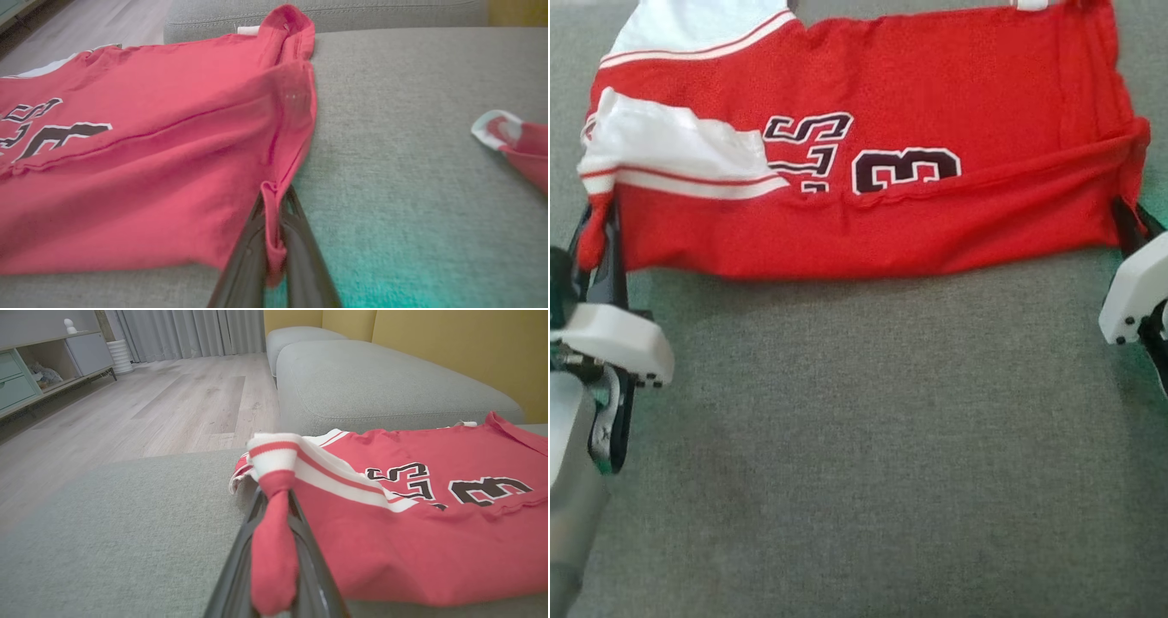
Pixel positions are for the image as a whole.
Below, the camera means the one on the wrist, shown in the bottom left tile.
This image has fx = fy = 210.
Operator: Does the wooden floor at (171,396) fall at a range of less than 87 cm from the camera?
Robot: No.
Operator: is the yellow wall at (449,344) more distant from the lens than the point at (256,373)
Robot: No.
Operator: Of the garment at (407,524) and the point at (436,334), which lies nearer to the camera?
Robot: The closer one is the garment at (407,524).
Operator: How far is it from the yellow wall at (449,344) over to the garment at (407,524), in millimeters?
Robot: Just about 958 mm.
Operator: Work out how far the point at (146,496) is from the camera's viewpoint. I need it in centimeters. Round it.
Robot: Roughly 23 cm.
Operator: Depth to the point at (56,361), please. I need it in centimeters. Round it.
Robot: 170 cm.
